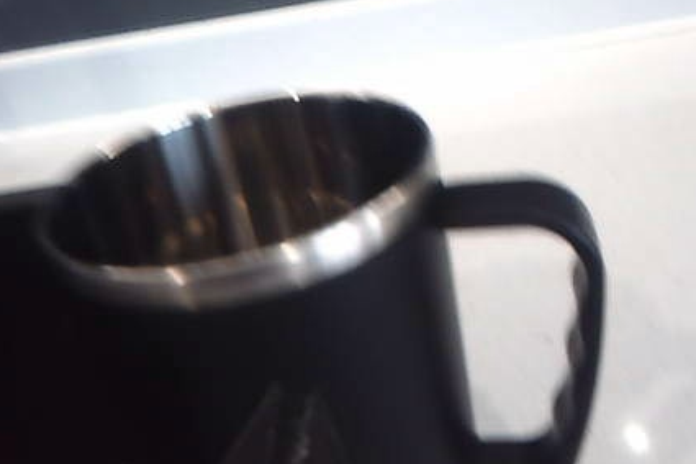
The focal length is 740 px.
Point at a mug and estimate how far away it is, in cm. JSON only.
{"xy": [308, 274], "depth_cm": 12.5}
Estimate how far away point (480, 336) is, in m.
0.26
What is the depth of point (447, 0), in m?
0.52
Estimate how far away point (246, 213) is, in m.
0.19
